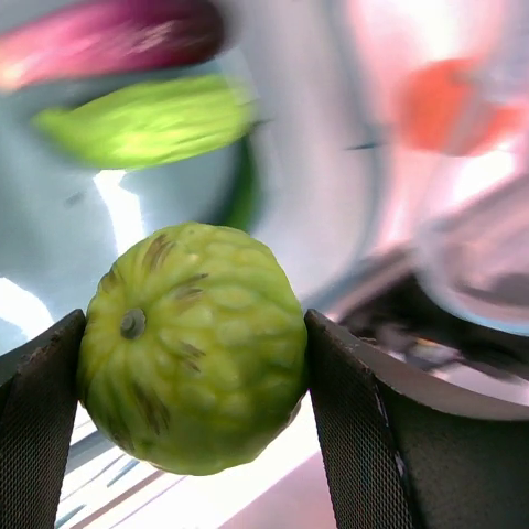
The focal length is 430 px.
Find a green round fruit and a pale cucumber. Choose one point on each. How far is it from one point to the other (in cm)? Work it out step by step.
Green round fruit: at (195, 331), depth ≈ 11.1 cm
Pale cucumber: at (149, 120), depth ≈ 24.6 cm
Difference across the image ≈ 10.4 cm
Depth difference = 24.6 − 11.1 = 13.5 cm
Distance = √(difference across the image² + depth difference²) = √(10.4² + 13.5²) = 17.0 cm
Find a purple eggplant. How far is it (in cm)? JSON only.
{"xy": [98, 44], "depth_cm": 23.5}
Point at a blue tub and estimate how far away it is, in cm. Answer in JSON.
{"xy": [10, 237], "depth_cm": 25.8}
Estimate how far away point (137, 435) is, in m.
0.111
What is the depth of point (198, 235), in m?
0.130
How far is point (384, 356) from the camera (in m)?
0.102
